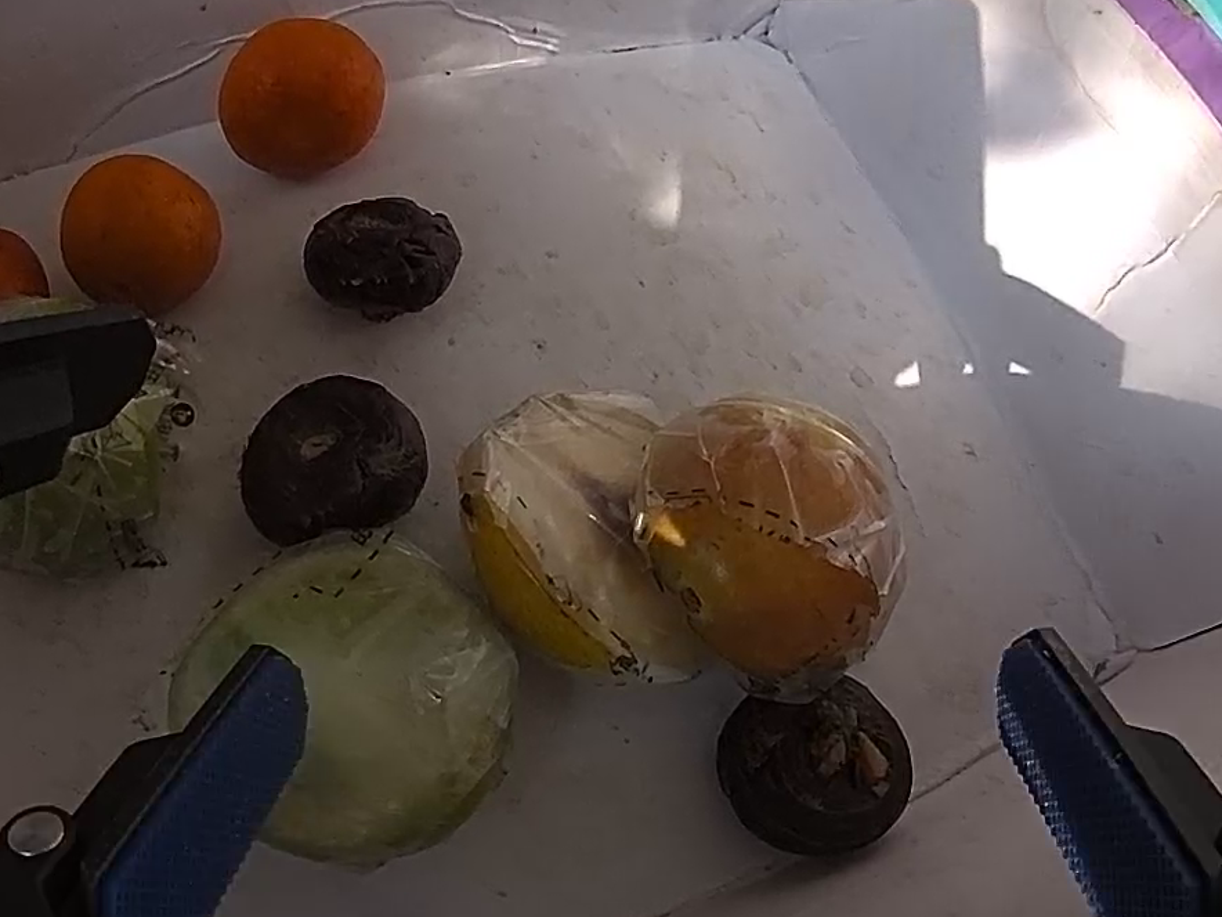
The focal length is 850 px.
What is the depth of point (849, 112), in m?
0.260
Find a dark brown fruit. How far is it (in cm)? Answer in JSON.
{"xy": [820, 780], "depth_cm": 15.2}
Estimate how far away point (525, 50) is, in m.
0.252
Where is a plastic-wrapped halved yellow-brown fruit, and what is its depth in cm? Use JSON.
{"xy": [766, 505], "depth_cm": 15.0}
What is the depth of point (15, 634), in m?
0.147
